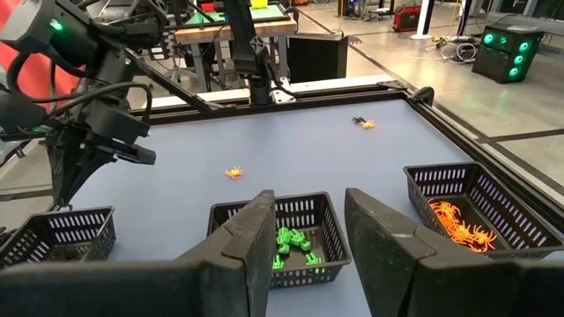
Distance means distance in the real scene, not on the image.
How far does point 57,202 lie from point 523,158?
241.5 cm

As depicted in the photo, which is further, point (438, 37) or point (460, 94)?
point (438, 37)

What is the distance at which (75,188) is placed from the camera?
345 millimetres

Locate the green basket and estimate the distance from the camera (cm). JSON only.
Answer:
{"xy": [295, 231], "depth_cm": 38.8}

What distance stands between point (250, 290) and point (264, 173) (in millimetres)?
452

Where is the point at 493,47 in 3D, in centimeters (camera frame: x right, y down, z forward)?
(222.6, -114.6, 297.3)

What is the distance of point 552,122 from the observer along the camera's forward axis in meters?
2.208

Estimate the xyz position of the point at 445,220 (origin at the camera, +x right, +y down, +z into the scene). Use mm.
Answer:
(221, 85, 382)

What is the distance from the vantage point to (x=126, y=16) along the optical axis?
1.146ft

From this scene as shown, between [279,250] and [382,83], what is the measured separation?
0.610m

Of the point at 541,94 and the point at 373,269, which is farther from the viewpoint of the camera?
the point at 541,94

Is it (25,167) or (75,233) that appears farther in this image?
(25,167)

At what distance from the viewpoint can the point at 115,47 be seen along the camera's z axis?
1.171 feet

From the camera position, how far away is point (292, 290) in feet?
1.073

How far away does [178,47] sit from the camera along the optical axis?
1966 millimetres

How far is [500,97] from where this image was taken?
2.647m

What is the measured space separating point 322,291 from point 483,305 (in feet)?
1.022

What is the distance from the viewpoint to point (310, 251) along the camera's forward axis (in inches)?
14.45
